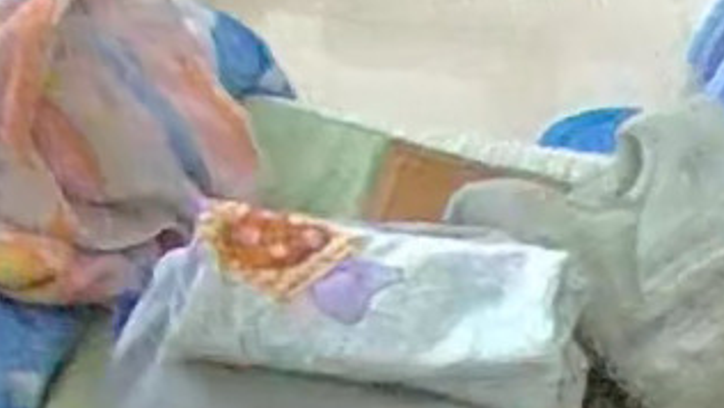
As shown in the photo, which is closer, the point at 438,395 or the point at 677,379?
the point at 438,395

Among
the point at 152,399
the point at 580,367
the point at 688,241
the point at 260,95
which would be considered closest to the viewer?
the point at 152,399

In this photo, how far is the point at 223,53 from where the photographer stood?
1.294m

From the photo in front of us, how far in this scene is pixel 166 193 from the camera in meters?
1.052

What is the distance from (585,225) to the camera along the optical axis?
40.99 inches

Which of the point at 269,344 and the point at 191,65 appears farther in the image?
the point at 191,65

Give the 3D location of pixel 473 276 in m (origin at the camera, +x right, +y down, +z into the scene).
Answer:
(0.074, 0.048, 0.861)

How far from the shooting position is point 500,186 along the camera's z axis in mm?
1091

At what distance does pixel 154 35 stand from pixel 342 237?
1.059 ft

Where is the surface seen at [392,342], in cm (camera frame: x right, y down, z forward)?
(2.0, 8.8, 82.5)

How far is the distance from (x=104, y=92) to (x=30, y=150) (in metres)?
0.079

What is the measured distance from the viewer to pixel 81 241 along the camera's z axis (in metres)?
1.046

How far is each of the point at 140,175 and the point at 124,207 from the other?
2.9 centimetres

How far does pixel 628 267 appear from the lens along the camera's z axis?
0.958m

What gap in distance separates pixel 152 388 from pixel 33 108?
1.228 ft

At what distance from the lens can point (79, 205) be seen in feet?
3.490

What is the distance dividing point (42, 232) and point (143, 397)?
29.8 cm

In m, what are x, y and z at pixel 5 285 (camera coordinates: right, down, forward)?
(-0.280, 0.064, 1.040)

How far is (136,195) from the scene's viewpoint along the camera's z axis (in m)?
1.058

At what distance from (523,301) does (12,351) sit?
0.403 meters

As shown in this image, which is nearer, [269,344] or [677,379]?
[269,344]

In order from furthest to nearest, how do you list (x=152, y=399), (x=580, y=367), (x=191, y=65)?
(x=191, y=65), (x=580, y=367), (x=152, y=399)

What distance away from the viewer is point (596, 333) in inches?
36.54
